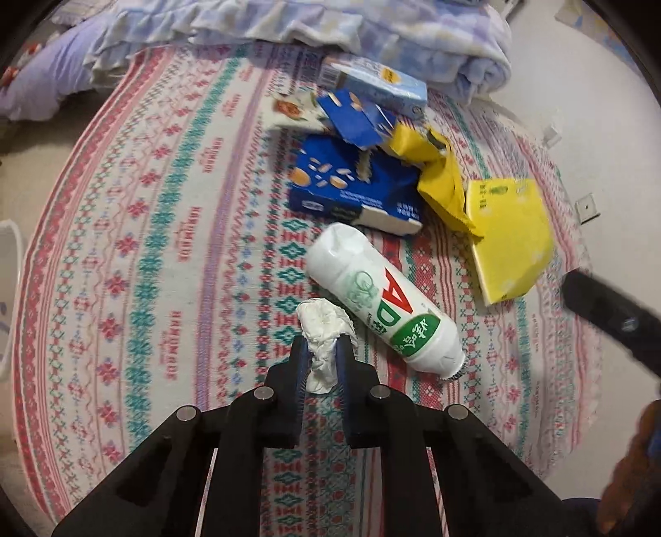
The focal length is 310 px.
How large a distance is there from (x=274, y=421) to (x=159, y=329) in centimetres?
10.6

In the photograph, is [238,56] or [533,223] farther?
[238,56]

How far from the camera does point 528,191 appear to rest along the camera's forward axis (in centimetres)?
16.6

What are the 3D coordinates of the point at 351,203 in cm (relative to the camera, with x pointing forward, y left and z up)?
(16.8, -1.7, 4.8)

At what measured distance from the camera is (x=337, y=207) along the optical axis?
6.69 inches

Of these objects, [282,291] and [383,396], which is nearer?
[383,396]

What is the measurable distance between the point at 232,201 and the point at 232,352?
0.311ft

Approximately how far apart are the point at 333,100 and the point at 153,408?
0.244 metres

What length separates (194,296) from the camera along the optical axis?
14.1cm

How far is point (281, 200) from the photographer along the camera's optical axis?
0.171 m

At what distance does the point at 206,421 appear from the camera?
2.39 inches

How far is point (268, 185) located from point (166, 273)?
8.9 centimetres

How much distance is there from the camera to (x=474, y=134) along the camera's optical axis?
10.70 inches

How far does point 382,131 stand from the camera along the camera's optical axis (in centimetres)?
16.9

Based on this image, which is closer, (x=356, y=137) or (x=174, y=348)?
(x=174, y=348)

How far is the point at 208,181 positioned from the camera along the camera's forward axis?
0.161 m

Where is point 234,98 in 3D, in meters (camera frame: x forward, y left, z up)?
(0.187, 0.081, 0.160)

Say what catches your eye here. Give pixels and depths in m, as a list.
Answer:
- pale blue carton (380, 82): 0.224 m
- yellow box (512, 243): 0.172 m
- yellow wrapper (438, 169): 0.177 m
- patterned bedspread (165, 231): 0.145 m
- white plastic bottle (384, 299): 0.138 m
- crumpled white tissue (324, 326): 0.119 m
